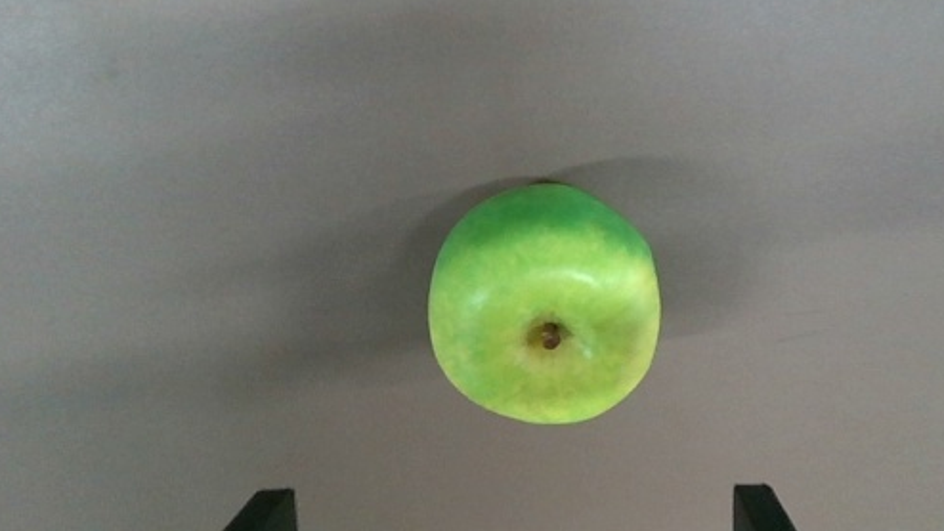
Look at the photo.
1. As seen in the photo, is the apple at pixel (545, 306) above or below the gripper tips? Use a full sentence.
The apple at pixel (545, 306) appears above the gripper tips in the photo.
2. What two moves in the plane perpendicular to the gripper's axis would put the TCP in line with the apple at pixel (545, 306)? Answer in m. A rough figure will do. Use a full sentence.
Aligning the claw with the apple at pixel (545, 306) in gripper coordinates takes 0.01 m right and 0.03 m up.
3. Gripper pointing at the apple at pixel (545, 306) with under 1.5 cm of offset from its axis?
no
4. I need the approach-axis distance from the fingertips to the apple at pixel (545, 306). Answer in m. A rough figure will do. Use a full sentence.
In the pointing direction, the distance still to close between the jaws and the apple at pixel (545, 306) is 0.07 m.
